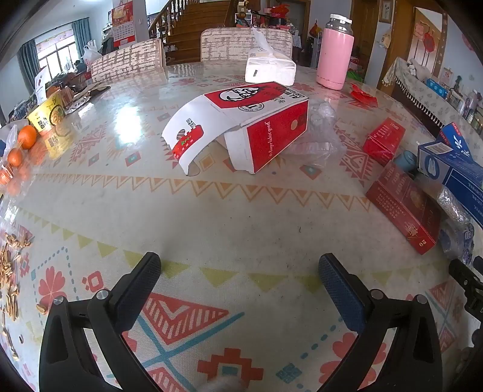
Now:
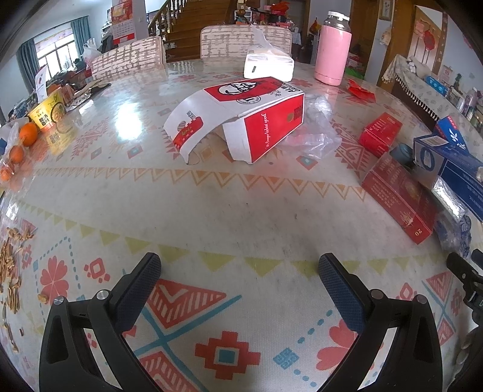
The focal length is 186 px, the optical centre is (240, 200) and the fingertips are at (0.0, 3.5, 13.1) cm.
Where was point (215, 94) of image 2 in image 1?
[216, 100]
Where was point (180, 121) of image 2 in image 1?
[179, 129]
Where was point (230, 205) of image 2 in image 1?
[232, 218]
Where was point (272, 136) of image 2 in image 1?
[276, 145]
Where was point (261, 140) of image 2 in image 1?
[264, 149]
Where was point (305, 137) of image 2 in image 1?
[309, 145]
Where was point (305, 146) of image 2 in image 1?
[310, 154]
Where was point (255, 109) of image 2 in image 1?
[258, 117]
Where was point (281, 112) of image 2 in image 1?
[285, 119]
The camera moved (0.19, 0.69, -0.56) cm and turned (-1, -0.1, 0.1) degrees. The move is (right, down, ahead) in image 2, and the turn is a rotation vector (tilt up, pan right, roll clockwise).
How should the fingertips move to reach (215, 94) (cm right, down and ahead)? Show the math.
In image 1: (216, 100)
Lens distortion: too large to triangulate
Depth ≈ 14.3 cm
Right of the camera ≈ -2.2 cm
Down from the camera ≈ -9.4 cm
Offset = (right, down, depth) − fingertips = (-2.2, -9.4, 14.3) − (0.0, 3.5, 13.1) = (-2.2, -12.9, 1.2) cm
Between the fingers? no
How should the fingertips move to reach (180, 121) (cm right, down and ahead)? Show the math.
In image 1: (179, 129)
Lens distortion: too large to triangulate
Depth ≈ 14.0 cm
Right of the camera ≈ -5.0 cm
Down from the camera ≈ -6.6 cm
Offset = (right, down, depth) − fingertips = (-5.0, -6.6, 14.0) − (0.0, 3.5, 13.1) = (-5.0, -10.1, 0.9) cm
Between the fingers? no
